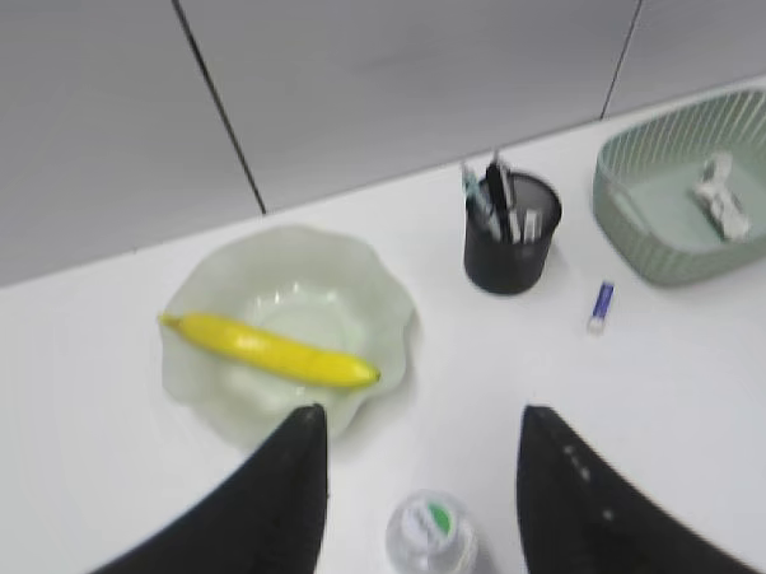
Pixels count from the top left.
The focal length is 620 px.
Straight-line range from the fingertips to the banana at 272,353: seventeen inches.
To be level with the bottle at 430,531, the gripper must still advance seven inches.
For the TCP to aim directly at the bottle at 430,531, the required in-plane correction is zero inches right and seven inches down.
